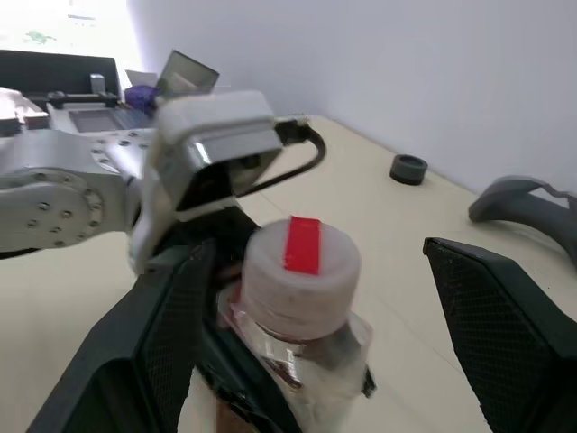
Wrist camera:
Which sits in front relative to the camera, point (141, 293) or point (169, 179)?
point (141, 293)
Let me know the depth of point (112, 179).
approx. 21.0 cm
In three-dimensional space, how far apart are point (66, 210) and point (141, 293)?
approx. 17.2 cm
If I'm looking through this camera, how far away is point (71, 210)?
approx. 21.0 cm
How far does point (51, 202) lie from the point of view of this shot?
approx. 20.1 cm
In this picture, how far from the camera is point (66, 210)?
approx. 20.9 cm
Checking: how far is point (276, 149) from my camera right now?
approx. 14.3 cm
